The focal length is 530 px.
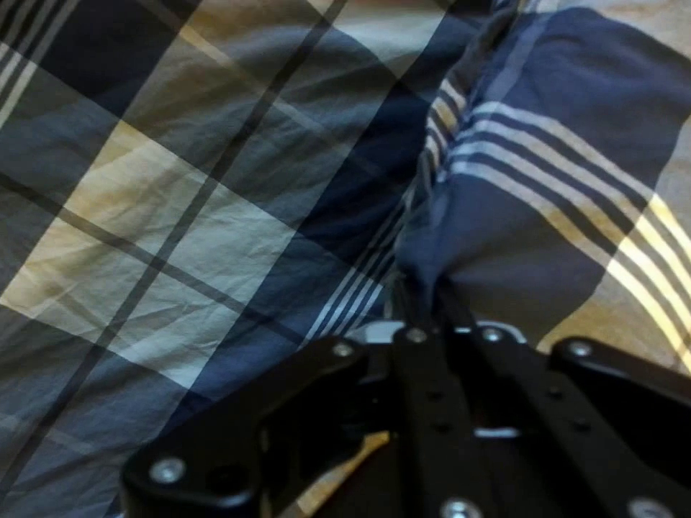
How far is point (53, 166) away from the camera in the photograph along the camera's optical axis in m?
0.364

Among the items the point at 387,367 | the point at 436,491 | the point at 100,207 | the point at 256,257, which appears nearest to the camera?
the point at 436,491

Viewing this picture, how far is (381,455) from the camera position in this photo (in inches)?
3.53

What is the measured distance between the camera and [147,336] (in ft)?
1.358

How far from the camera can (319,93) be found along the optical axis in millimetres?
419

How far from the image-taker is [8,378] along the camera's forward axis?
382 mm

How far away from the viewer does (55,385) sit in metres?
0.395

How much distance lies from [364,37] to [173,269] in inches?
9.40

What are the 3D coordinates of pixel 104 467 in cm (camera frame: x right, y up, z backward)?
(-19.5, -16.9, -41.9)

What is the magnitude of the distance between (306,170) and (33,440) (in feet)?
0.980

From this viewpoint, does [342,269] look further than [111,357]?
Yes

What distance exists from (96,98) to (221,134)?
0.090 meters

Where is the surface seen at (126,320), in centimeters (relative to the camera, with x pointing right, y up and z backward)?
(-17.1, -4.8, -40.6)

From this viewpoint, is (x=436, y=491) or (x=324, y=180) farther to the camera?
(x=324, y=180)

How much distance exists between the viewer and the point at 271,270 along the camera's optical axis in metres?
0.437

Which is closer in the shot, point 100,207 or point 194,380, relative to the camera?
point 100,207

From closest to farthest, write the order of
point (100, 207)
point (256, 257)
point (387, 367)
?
point (387, 367)
point (100, 207)
point (256, 257)

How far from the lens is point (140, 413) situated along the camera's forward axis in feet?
1.383

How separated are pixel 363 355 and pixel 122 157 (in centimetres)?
32.0

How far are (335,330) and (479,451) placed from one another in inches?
15.20

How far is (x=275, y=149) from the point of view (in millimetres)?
417

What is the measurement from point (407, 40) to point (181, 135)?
0.199 m

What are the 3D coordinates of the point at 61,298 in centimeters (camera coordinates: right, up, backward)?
(-21.1, -3.0, -38.4)
